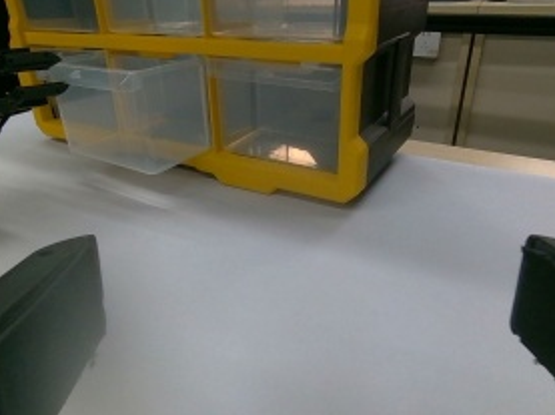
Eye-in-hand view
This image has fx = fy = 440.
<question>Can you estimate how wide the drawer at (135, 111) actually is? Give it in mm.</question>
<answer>My estimate is 119 mm.</answer>
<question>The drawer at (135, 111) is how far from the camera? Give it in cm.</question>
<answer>The camera is 30.8 cm from the drawer at (135, 111).</answer>
